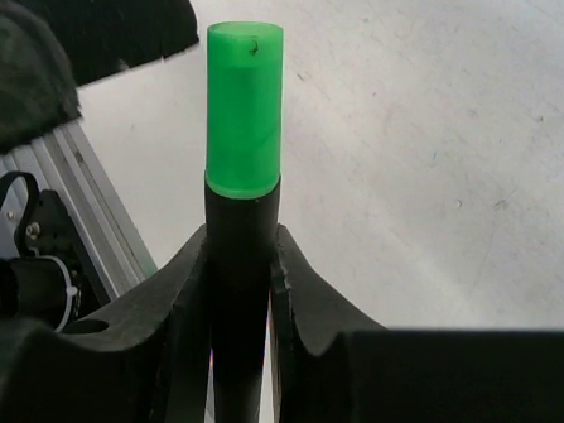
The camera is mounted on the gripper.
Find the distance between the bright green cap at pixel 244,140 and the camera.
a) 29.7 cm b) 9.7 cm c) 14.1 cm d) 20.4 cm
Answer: b) 9.7 cm
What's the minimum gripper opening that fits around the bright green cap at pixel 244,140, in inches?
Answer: 0.6 in
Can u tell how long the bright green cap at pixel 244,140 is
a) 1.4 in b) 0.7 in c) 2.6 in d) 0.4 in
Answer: a) 1.4 in
